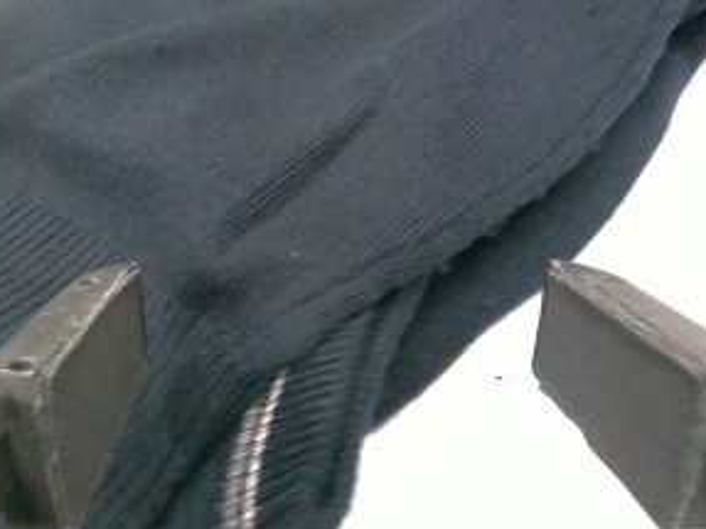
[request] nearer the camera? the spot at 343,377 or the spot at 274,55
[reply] In this photo, of the spot at 343,377 and the spot at 274,55, the one closer to the camera is the spot at 343,377.
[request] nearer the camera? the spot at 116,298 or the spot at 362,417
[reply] In this photo, of the spot at 116,298 and the spot at 362,417, the one closer to the camera is the spot at 116,298.
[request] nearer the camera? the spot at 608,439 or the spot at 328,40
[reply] In this photo, of the spot at 608,439 and the spot at 328,40, the one closer to the camera is the spot at 608,439.
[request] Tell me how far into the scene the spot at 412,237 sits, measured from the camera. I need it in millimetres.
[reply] In camera coordinates, the spot at 412,237 has a depth of 120 mm.
